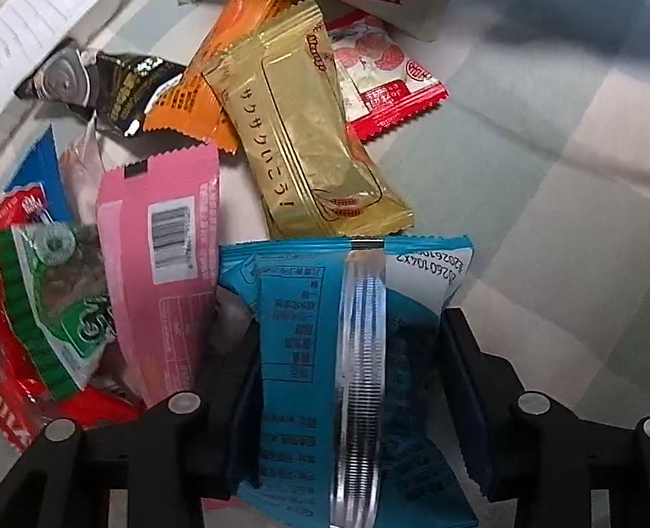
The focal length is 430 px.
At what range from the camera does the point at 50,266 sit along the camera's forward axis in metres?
0.135

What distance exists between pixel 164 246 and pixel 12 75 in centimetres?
34.9

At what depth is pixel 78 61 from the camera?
187mm

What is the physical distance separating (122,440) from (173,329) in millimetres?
51

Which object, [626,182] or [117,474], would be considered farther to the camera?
[626,182]

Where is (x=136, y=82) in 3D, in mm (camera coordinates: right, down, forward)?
(-88, -80, 171)

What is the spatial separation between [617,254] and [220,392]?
13.9 centimetres

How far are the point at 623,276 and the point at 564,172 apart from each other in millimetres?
45

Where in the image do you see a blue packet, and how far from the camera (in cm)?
(351, 392), 8.7 cm

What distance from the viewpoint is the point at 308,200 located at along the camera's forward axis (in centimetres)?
13.7

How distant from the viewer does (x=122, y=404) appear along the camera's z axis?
13.9cm

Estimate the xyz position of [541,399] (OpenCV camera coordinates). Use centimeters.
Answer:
(4.1, 2.7, 7.4)

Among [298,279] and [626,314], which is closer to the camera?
[298,279]

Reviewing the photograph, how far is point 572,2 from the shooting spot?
0.526ft

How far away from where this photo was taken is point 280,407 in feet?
0.293

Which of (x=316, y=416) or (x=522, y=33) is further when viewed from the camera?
(x=522, y=33)

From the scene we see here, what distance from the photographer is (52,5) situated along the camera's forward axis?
299 mm

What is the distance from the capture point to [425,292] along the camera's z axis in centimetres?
11.1
